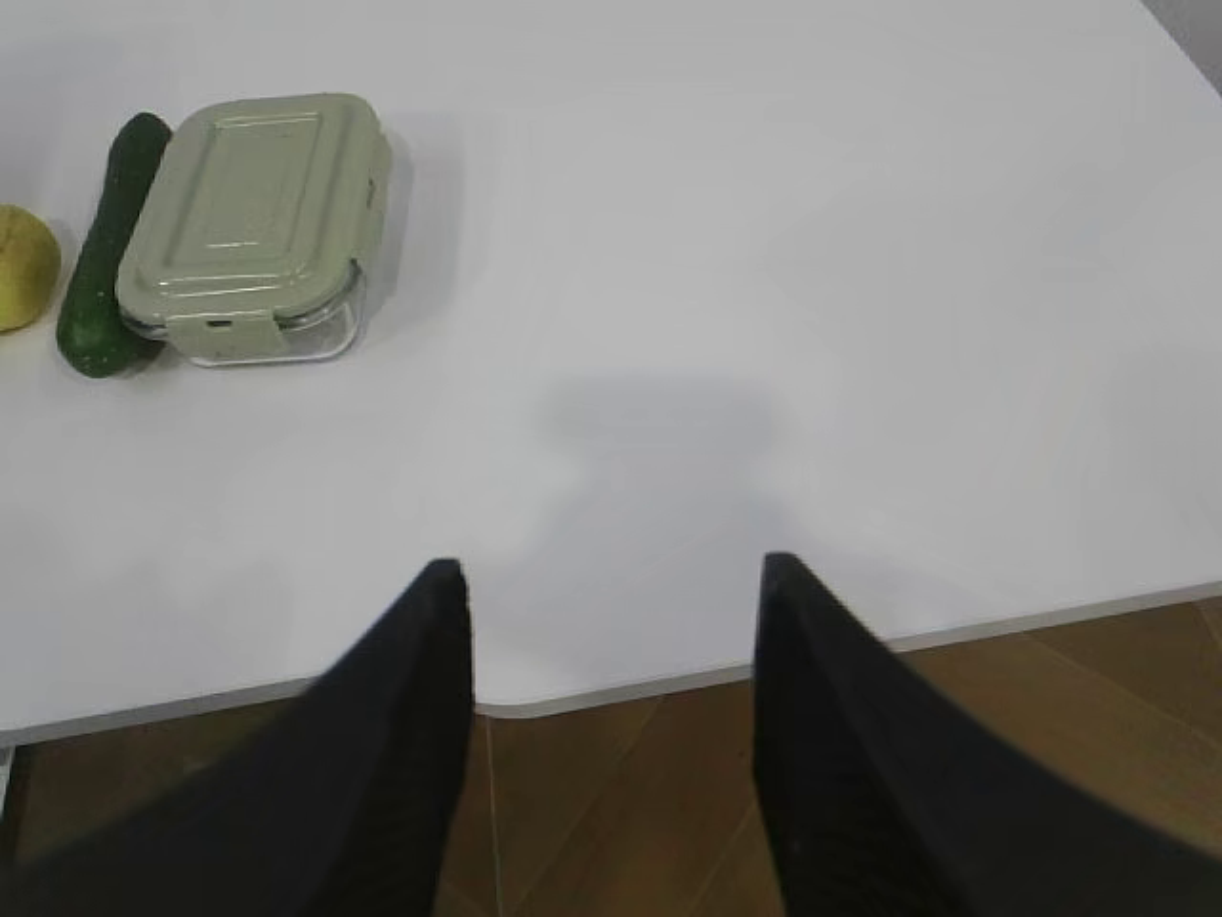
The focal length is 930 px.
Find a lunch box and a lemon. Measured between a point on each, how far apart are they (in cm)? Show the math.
Lunch box: pixel (254, 218), depth: about 41.0 cm
Lemon: pixel (21, 268), depth: about 45.0 cm
Gap in the image plane: about 12.7 cm
Depth gap = 45.0 - 41.0 = 4.0 cm
Straight-line distance = sqrt(gap in the image plane^2 + depth gap^2) = sqrt(12.7^2 + 4.0^2) = 13.3 cm
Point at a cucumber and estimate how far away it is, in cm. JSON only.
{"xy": [113, 251], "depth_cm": 43.5}
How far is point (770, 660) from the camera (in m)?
0.105
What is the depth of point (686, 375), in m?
0.420
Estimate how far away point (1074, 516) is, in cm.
36.9
